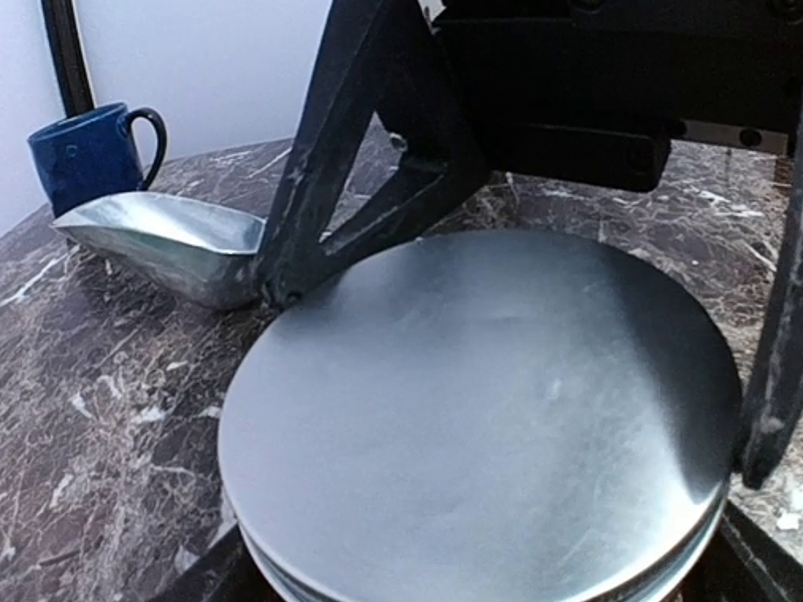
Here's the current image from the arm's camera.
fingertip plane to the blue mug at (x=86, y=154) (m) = 0.265
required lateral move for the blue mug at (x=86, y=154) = left
